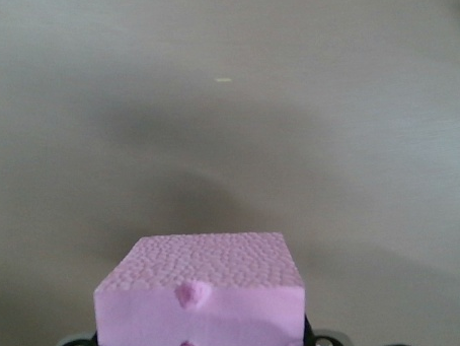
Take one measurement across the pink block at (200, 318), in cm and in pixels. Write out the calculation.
True size ≈ 6.0 cm
Edge pixels: (96, 318), (303, 318)
Size in pixels = 303 - 96 = 207 px
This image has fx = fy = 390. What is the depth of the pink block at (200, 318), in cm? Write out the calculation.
Distance = focal length · true size / size in pixels = 390 · 6.0 / 207 = 11.3 cm
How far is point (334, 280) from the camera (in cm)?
25.7
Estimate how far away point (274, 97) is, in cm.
25.3
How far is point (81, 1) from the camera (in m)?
0.267
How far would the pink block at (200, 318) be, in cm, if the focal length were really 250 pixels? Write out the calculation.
Distance = focal length · true size / size in pixels = 250 · 6.0 / 207 = 7.2 cm
